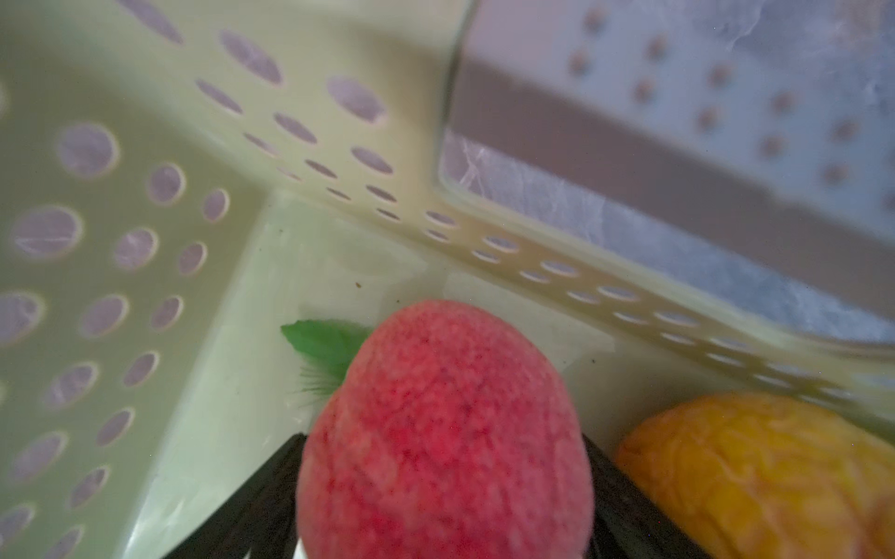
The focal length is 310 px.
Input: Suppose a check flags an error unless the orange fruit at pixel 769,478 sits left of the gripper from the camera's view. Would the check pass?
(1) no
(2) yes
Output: (1)
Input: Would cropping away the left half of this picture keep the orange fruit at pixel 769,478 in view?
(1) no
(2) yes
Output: (2)
